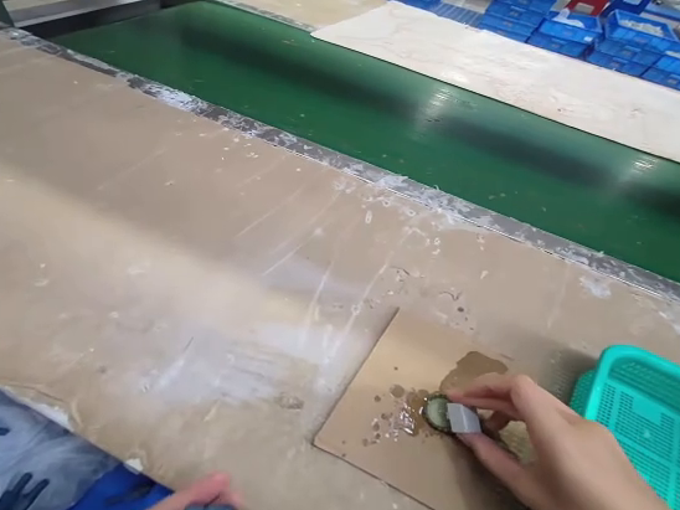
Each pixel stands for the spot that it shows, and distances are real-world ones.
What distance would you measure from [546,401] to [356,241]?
0.768ft

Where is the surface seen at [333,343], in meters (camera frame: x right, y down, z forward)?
(-0.007, 0.098, 0.356)

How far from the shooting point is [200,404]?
0.306 meters

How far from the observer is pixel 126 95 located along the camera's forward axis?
47.6cm

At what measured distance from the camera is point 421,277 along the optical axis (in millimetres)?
417

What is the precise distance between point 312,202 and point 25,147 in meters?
0.322

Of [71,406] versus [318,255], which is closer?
[71,406]

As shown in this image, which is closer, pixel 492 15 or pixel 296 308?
pixel 296 308

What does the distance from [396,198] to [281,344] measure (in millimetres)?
254

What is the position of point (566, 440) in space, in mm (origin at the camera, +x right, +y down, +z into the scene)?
(124, 134, 248)

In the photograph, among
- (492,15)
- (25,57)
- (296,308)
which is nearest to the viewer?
(296,308)

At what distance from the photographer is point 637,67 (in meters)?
2.708

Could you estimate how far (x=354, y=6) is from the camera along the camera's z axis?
0.837 m

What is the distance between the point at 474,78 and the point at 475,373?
705 millimetres

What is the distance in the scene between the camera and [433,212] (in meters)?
0.473

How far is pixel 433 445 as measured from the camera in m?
0.326

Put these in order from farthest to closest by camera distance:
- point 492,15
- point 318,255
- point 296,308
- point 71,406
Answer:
point 492,15
point 318,255
point 296,308
point 71,406

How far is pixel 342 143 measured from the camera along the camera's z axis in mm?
517

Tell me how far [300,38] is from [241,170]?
0.486 metres

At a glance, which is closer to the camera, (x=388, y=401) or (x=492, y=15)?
(x=388, y=401)

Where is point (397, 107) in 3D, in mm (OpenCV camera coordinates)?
(95, -320, 614)

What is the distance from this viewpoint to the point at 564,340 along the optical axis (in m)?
0.413

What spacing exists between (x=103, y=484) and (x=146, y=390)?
245mm
